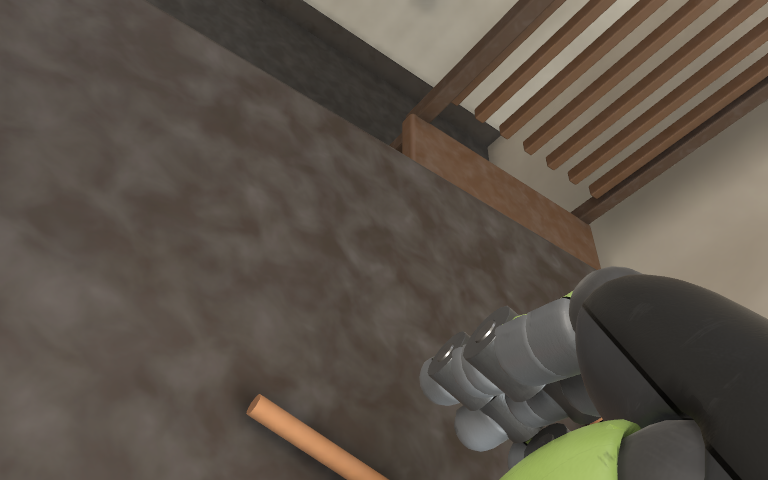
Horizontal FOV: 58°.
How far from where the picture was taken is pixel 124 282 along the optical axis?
46.5 cm

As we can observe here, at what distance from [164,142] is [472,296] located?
332 millimetres

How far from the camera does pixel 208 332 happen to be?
1.589ft

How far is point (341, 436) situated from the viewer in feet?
1.662

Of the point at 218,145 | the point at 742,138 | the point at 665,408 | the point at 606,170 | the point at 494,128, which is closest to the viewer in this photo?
the point at 665,408

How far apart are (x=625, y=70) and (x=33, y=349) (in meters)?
1.253

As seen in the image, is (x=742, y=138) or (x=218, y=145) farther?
(x=742, y=138)

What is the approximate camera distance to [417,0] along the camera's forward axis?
7.413ft

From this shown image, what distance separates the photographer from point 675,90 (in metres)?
1.439

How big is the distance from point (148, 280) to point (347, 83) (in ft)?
6.285

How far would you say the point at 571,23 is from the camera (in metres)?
1.318

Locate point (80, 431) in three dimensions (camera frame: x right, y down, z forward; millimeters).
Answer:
(-172, 108, 395)

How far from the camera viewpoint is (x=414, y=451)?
1.779 ft

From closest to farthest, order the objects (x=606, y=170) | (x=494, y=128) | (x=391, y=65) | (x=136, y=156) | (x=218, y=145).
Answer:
(x=136, y=156)
(x=218, y=145)
(x=606, y=170)
(x=391, y=65)
(x=494, y=128)

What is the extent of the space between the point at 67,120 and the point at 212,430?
0.820 ft

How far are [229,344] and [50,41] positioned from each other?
0.910ft

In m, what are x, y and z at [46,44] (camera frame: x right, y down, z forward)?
(-0.260, -0.151, 0.536)

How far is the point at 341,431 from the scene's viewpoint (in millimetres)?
509

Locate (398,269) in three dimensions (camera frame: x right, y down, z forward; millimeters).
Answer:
(14, 28, 654)

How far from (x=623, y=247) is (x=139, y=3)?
1542mm

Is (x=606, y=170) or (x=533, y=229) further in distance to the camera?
(x=606, y=170)

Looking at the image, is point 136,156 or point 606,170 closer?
point 136,156

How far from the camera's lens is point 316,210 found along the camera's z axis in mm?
627
